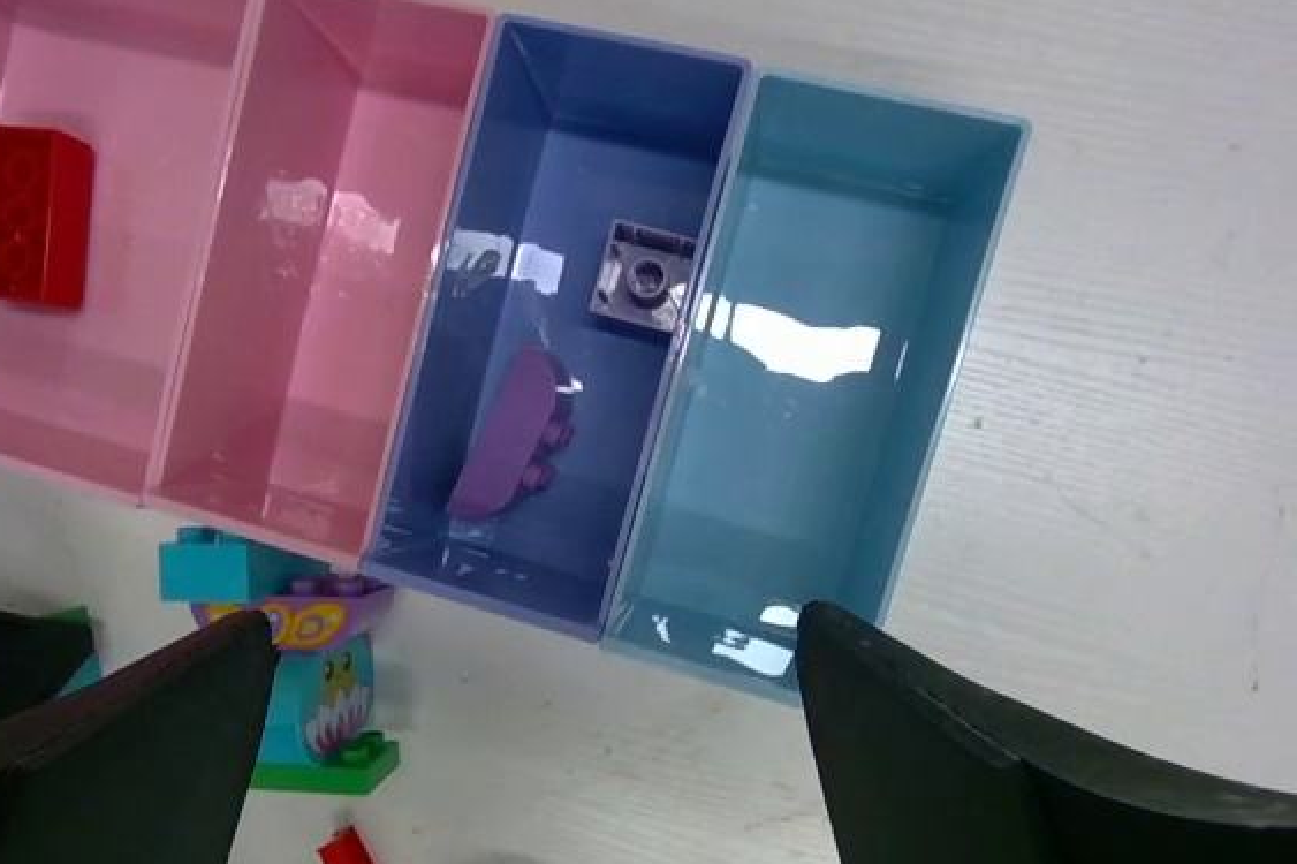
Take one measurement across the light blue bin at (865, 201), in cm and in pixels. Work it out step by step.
Actual size ≈ 16.6 cm
Opposite edges: (722, 681), (895, 100)
Apparent size = √((895 − 722)² + (681 − 100)²) = 606 px
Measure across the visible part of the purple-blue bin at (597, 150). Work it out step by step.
Actual size ≈ 16.6 cm
Opposite edges: (480, 606), (627, 37)
Apparent size = √((627 − 480)² + (606 − 37)²) = 588 px
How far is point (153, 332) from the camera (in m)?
0.356
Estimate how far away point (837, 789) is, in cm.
12.7
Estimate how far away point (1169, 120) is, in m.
0.294
